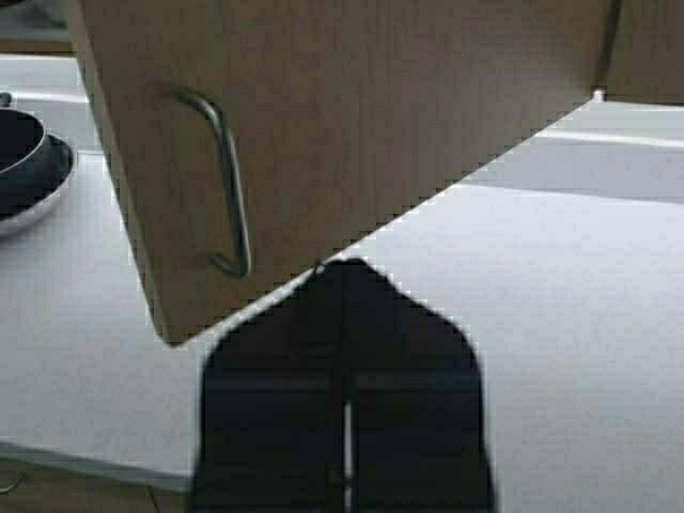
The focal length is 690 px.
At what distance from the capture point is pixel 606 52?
53.5 cm

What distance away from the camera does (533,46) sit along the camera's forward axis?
448mm

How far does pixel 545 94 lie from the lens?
483 millimetres

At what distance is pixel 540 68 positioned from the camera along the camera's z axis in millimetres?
465

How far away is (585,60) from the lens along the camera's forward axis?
0.512 m

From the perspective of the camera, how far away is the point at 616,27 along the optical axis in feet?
1.721
